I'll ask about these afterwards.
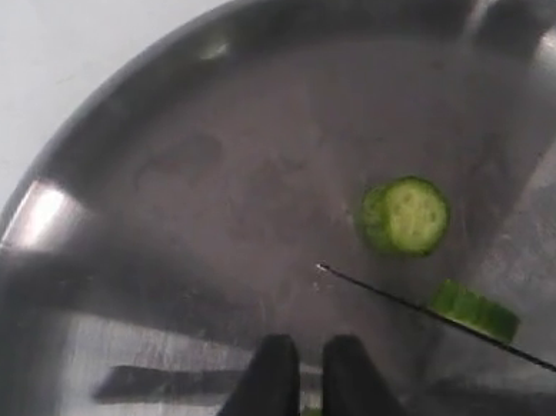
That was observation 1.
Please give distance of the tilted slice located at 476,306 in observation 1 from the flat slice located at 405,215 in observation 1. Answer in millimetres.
roughly 40 mm

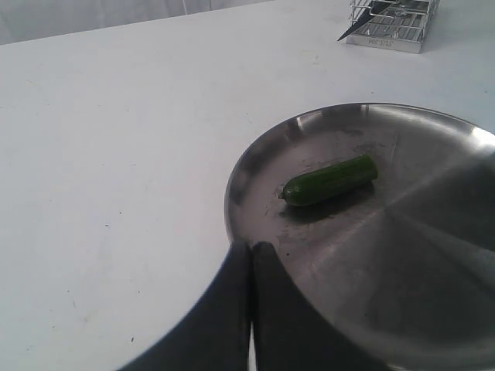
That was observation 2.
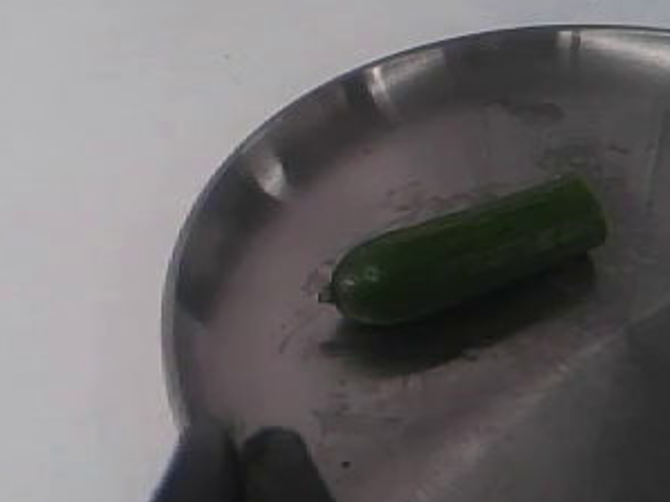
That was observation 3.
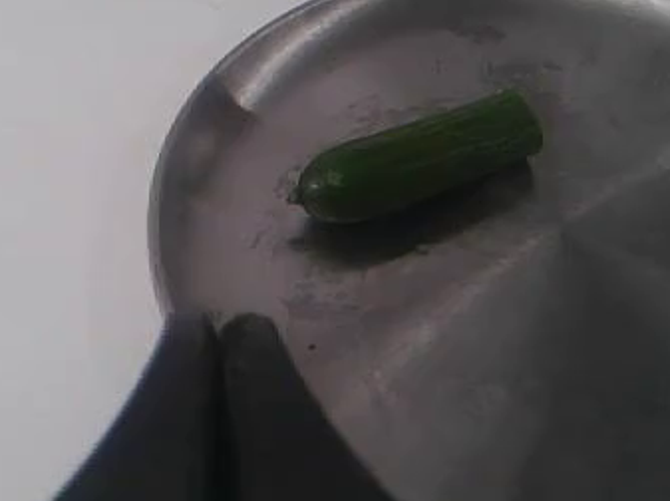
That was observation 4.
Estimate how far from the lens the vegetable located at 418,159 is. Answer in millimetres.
roughly 305 mm

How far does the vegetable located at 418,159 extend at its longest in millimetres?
roughly 87 mm

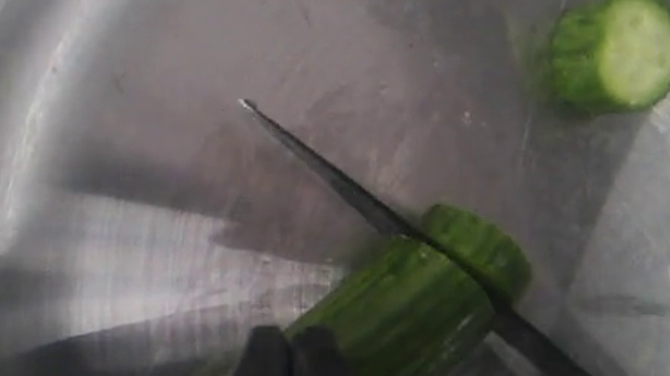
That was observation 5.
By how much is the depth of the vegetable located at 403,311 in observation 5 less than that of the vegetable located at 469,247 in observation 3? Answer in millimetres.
179 mm

